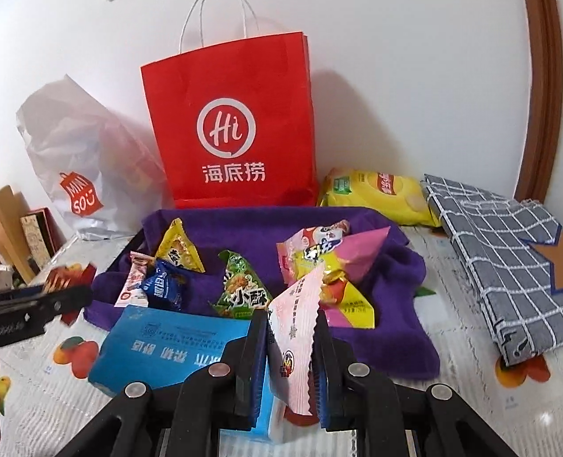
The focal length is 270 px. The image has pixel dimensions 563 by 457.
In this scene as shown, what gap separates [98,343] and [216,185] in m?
0.269

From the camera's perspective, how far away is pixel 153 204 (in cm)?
42.3

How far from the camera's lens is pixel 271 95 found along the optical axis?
305mm

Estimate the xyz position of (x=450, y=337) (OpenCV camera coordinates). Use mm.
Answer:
(164, 103, 212)

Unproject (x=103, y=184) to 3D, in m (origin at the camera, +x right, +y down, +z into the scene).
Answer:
(-0.278, -0.074, 0.358)

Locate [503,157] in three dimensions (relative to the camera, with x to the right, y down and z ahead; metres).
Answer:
(0.441, -0.154, 0.400)

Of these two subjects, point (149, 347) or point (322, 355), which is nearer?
point (322, 355)

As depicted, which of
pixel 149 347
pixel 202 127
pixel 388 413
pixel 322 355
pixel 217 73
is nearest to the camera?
pixel 388 413

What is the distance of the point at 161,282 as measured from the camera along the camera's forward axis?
10.86 inches

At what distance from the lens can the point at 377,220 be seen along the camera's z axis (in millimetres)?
328

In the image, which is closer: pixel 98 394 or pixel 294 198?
pixel 98 394

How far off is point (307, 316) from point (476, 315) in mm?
251

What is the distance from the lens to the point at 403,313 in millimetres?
221

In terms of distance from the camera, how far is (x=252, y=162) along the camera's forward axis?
358mm

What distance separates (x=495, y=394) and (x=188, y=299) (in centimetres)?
33.3

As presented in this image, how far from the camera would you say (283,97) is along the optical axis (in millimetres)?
304

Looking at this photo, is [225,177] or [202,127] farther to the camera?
[225,177]

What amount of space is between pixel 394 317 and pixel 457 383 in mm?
89

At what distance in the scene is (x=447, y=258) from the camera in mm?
313

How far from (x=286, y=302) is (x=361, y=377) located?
4.3cm

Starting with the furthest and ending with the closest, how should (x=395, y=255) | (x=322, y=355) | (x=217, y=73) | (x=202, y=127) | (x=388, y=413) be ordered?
(x=202, y=127), (x=217, y=73), (x=395, y=255), (x=322, y=355), (x=388, y=413)

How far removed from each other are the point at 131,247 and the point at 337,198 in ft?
1.002

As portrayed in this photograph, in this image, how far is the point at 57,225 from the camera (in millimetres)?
648
